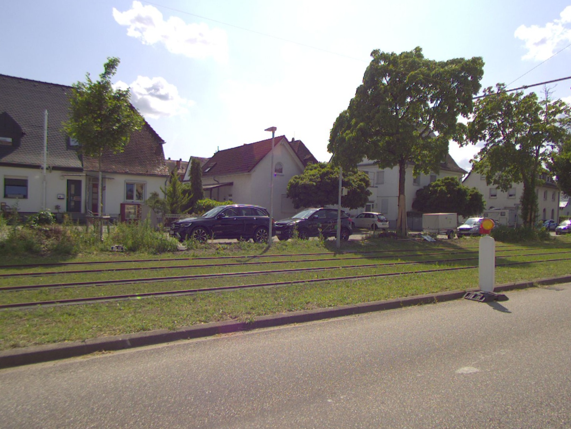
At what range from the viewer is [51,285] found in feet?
25.1

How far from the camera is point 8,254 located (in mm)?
10616

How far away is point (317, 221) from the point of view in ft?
62.8

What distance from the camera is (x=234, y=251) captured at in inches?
555

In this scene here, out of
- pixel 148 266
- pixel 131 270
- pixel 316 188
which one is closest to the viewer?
pixel 131 270

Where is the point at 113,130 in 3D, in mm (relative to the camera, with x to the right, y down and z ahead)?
(-6128, -2870, 13489)

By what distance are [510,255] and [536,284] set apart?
758cm

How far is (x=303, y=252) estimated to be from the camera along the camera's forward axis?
14.8 metres

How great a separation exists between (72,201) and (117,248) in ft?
49.7

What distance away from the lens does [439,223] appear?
25.1 m

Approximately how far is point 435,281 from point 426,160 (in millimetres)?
19282

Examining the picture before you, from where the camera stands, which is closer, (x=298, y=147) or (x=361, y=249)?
(x=361, y=249)

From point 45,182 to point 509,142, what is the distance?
35.1m

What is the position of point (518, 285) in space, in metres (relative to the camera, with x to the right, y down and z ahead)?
(5.43, 1.59, 9.35)

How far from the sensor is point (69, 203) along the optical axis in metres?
24.7

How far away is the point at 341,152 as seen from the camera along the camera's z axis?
20195 mm

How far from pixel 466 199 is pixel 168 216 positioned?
104 ft

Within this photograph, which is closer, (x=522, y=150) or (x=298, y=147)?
(x=522, y=150)

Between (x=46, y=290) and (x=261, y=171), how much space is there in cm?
2654

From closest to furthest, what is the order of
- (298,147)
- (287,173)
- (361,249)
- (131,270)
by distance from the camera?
(131,270) < (361,249) < (287,173) < (298,147)

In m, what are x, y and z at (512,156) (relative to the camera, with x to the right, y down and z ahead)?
(17.62, -4.31, 31.27)

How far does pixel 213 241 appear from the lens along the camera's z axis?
56.2ft

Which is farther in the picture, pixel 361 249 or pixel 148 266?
pixel 361 249
